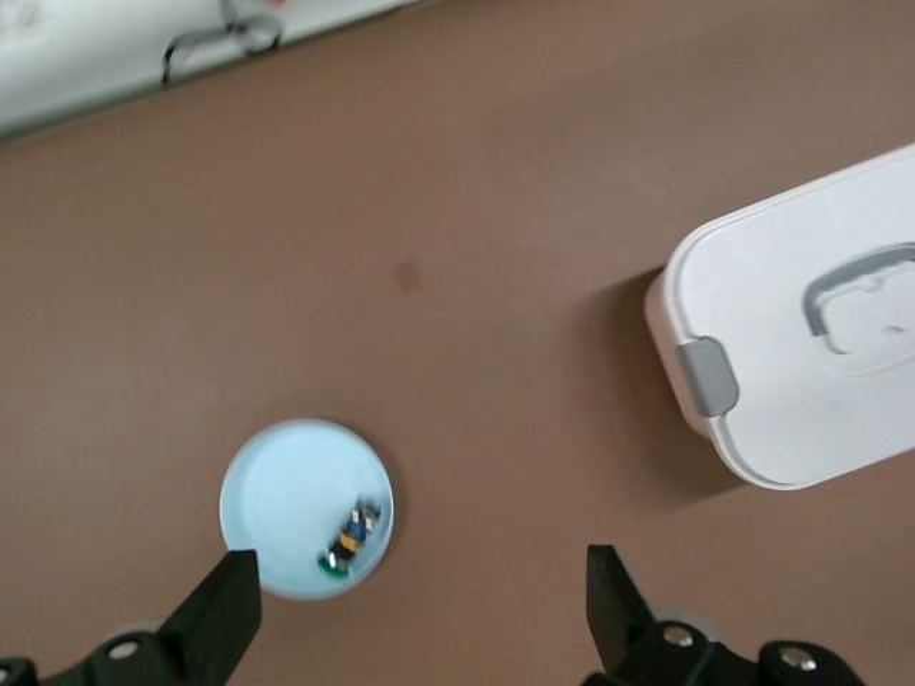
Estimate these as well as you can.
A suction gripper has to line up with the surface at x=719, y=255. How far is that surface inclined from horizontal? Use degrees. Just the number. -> 0
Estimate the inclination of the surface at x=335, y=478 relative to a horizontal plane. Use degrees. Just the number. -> 1
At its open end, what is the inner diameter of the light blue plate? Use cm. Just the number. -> 18
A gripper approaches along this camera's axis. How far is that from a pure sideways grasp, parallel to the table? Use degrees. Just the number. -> 89
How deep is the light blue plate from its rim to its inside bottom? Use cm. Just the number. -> 2
